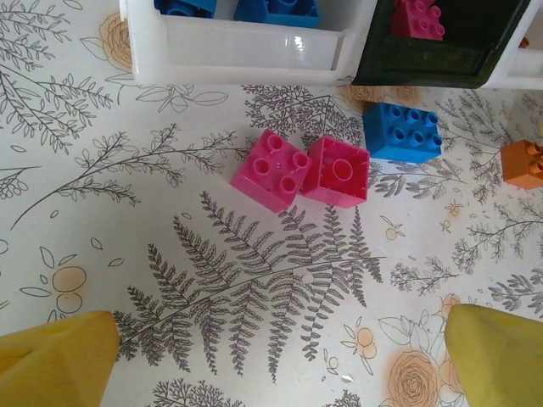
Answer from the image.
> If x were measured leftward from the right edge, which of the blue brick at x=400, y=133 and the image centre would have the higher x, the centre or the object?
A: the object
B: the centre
B
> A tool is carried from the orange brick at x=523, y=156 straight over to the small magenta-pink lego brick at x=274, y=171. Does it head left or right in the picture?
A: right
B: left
B
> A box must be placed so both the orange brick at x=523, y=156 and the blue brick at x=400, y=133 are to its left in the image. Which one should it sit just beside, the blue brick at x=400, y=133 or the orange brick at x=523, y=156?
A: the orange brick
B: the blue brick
A
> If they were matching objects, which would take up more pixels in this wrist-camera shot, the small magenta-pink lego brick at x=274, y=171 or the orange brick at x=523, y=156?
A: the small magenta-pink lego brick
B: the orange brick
A
